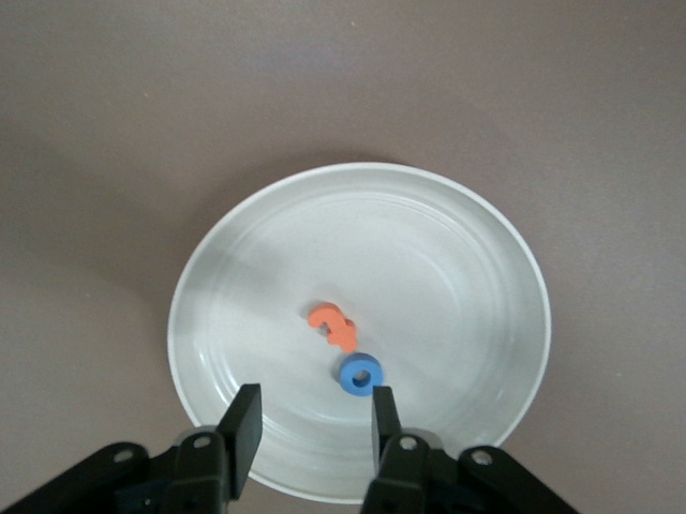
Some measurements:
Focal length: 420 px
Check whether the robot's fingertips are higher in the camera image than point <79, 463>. yes
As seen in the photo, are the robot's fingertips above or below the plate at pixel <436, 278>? below
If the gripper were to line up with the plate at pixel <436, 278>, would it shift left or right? right
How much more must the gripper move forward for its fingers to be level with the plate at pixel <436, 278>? 0.07 meters
